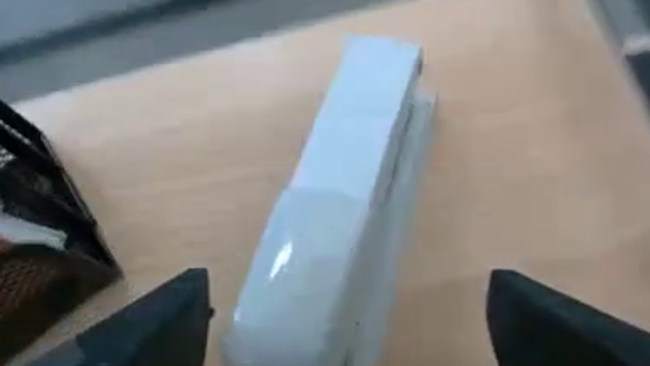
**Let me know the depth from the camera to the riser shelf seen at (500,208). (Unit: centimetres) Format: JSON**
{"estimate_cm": 17.9}

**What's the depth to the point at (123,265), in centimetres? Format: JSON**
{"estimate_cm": 19.1}

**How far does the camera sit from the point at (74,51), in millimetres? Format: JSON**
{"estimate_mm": 1331}

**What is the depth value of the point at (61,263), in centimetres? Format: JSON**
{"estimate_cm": 16.3}

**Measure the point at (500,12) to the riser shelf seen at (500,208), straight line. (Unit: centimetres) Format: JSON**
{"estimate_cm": 7.9}

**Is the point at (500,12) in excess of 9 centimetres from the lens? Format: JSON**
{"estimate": true}

